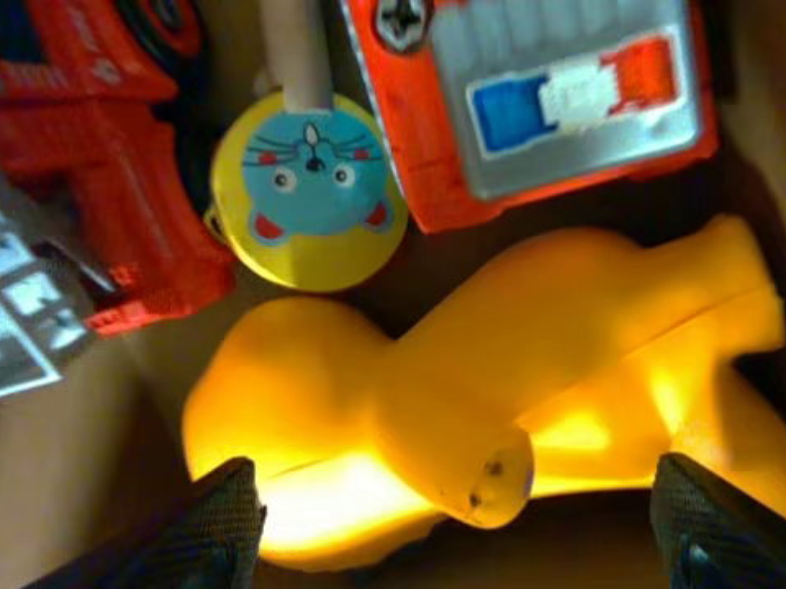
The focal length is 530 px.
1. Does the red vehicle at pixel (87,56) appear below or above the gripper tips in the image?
above
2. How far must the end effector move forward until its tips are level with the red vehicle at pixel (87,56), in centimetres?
4.6 cm
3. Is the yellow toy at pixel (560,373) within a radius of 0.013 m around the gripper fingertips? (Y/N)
N
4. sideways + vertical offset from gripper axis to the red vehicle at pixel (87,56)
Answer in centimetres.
left 7.5 cm and up 6.9 cm
